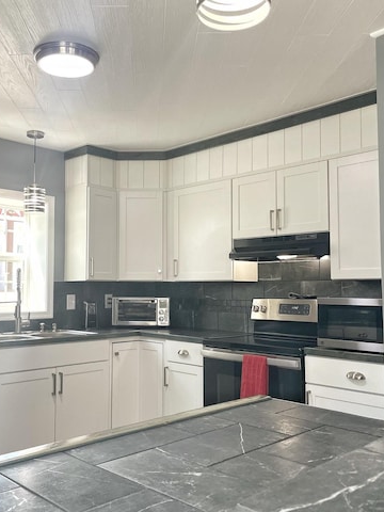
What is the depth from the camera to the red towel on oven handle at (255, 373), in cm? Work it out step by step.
Edges: (254, 354), (253, 397)
Real size across the line of sight ~ 26.2 cm
Size in the image = sqrt((254 - 253)**2 + (397 - 354)**2) = 43 px
Focal length ~ 510 px
Distance = focal length * real size / size in the image = 510 * 26.2 / 43 = 310.7 cm
